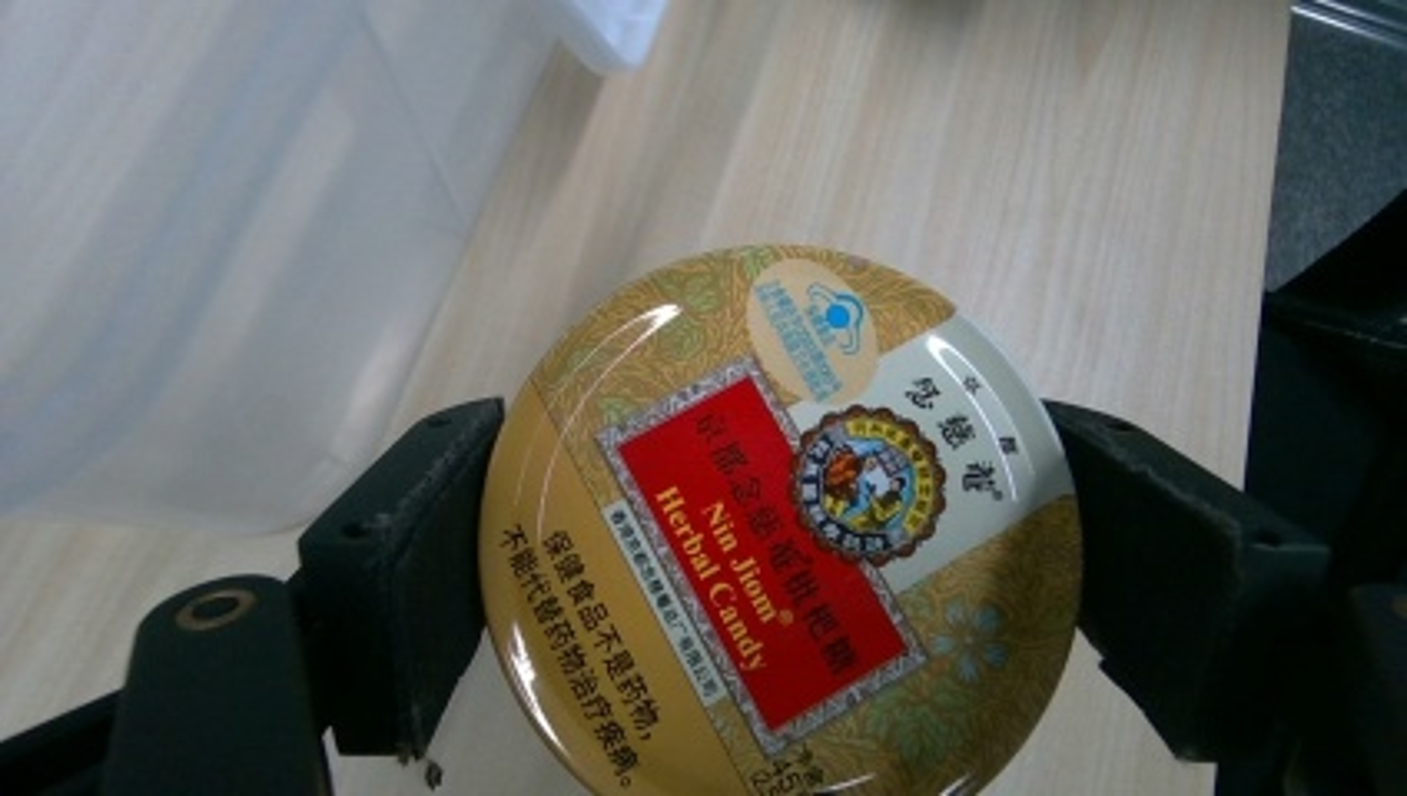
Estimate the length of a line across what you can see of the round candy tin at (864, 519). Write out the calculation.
Physical span ≈ 6.6 cm
Endpoints: (482, 519), (1076, 519)
Span in the image = 1076 - 482 = 594 px
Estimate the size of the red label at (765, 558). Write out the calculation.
Physical span ≈ 3.4 cm
Endpoints: (682, 411), (838, 688)
Span in the image = √((838 - 682)² + (688 - 411)²) = 318 px
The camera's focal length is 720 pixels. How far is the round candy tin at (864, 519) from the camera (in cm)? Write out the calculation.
Distance = focal length · physical span / span in the image = 720 · 6.6 / 594 = 8.0 cm
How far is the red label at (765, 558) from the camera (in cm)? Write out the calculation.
Distance = focal length · physical span / span in the image = 720 · 3.4 / 318 = 7.7 cm
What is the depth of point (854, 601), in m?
0.077
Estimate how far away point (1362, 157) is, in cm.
104.7
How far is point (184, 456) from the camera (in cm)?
18.0
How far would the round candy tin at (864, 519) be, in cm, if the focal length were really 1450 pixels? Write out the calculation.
Distance = focal length · physical span / span in the image = 1450 · 6.6 / 594 = 16.1 cm
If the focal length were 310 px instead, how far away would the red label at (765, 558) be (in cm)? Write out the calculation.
Distance = focal length · physical span / span in the image = 310 · 3.4 / 318 = 3.3 cm
